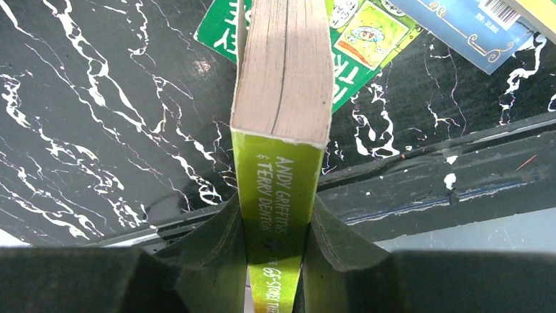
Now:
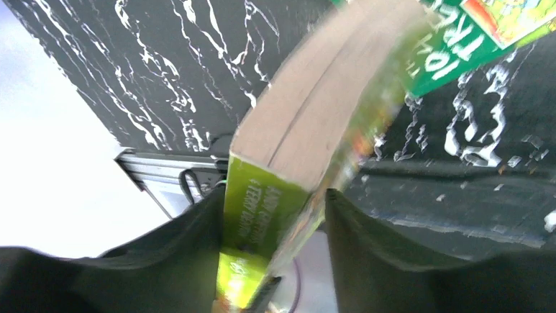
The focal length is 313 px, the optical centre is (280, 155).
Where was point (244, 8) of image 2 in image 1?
[154, 83]
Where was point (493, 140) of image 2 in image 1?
[390, 135]
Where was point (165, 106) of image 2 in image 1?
[88, 193]
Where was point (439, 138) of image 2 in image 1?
[351, 145]
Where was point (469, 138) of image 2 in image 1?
[373, 138]
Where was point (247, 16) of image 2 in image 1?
[159, 89]
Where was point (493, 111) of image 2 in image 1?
[382, 113]
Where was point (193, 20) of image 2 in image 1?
[103, 103]
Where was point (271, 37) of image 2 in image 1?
[186, 102]
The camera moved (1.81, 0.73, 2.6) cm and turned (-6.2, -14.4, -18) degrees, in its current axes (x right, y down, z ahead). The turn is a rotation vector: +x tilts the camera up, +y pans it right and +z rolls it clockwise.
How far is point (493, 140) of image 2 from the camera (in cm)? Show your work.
In image 1: (390, 135)
Lens distortion: small
Corrected for the turn = (390, 135) rotated by (6.2, 14.4, 18) degrees = (496, 150)
Disparity in y = 150 - 140 = 10 px
Pixels from centre = 150 - 155 = -5 px
Depth = (focal length * move down - pixels from centre * move ahead) / disparity = (313 * 0.73 - (-5) * 2.6) / 10 = (228.49 - (-13)) / 10 = 241.49 / 10 = 24.1 cm
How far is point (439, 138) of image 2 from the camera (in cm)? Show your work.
In image 1: (351, 145)
Lens distortion: small
Corrected for the turn = (351, 145) rotated by (6.2, 14.4, 18) degrees = (445, 147)
Disparity in y = 147 - 138 = 9 px, too small to triangulate
Depth by eye ≈ 26.9 cm
